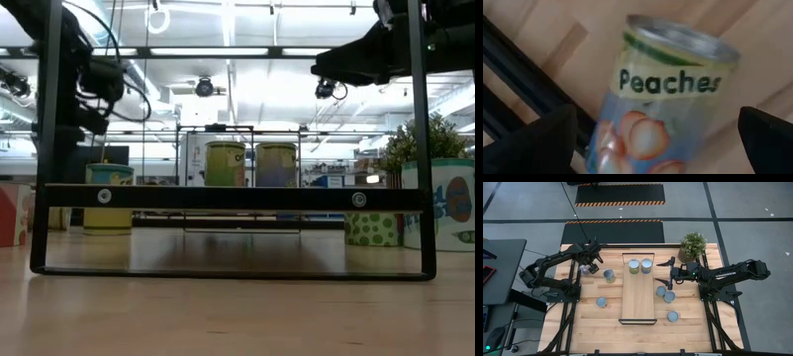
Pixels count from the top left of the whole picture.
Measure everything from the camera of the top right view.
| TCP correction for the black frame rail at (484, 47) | 124 mm left / 8 mm up. |
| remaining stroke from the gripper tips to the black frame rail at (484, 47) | 90 mm. |
